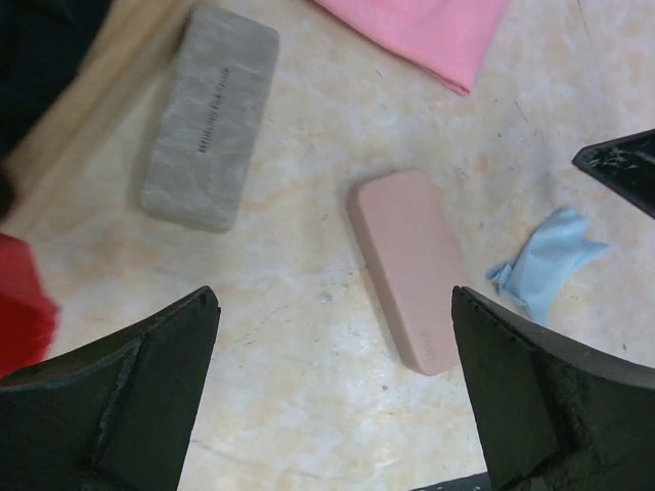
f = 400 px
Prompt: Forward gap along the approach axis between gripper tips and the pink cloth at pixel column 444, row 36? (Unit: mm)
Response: ~295mm.

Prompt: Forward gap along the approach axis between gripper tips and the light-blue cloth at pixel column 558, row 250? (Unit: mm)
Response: ~163mm.

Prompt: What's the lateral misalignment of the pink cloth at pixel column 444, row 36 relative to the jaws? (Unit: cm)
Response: Right 9.7cm.

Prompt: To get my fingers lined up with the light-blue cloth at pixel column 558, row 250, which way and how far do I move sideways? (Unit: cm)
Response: Right 21.3cm.

